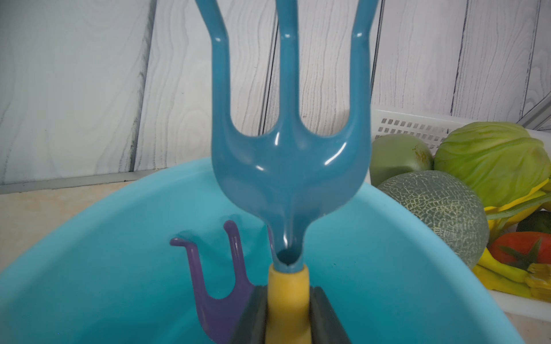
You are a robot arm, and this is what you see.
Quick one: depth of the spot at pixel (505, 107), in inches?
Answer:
17.2 in
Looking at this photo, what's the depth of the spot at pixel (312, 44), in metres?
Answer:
0.267 m
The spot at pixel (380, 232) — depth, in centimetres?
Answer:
11.2 cm
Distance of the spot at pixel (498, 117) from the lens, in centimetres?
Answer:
45.8 cm
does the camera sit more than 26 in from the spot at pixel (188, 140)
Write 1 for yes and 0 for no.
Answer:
0
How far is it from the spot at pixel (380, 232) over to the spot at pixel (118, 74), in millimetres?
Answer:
330 mm
